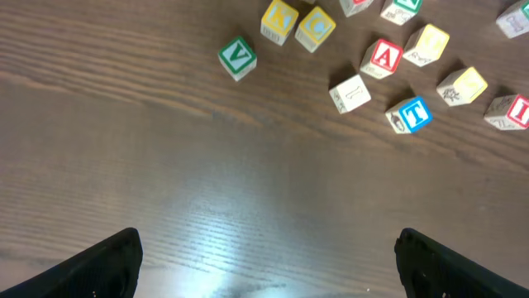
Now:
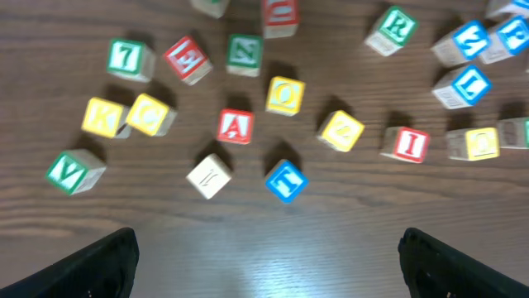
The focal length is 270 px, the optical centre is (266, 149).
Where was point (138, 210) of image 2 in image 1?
[272, 111]
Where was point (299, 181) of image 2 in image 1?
[425, 117]
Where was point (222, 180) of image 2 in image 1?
[364, 98]
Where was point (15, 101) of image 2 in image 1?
out of view
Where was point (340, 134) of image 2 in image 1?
[469, 86]
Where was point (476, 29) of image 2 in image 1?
out of view
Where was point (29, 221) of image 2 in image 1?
[176, 95]
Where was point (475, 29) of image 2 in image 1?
out of view
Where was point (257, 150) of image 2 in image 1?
[385, 87]
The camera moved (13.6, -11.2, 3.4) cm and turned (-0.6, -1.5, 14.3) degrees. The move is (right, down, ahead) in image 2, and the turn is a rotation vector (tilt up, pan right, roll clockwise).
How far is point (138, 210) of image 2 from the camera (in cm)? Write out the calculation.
In image 1: (272, 111)
Lens distortion: small
With the camera's turn undone = (272, 111) rotated by (0.6, 1.5, -14.3) degrees = (269, 107)
Disparity in x = 269 - 138 = 131 px
Pixels from centre = 269 - 266 = 3 px
Depth = (focal length * move right - pixels from centre * move ahead) / disparity = (270 * 13.6 - 3 * 3.4) / 131 = (3672 - 10.2) / 131 = 3661.8 / 131 = 28.0 cm
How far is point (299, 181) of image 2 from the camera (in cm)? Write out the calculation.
In image 1: (425, 117)
Lens distortion: small
With the camera's turn undone = (425, 117) rotated by (0.6, 1.5, -14.3) degrees = (421, 74)
Disparity in x = 421 - 299 = 122 px
Pixels from centre = 421 - 266 = 155 px
Depth = (focal length * move right - pixels from centre * move ahead) / disparity = (270 * 13.6 - 155 * 3.4) / 122 = (3672 - 527) / 122 = 3145 / 122 = 25.8 cm
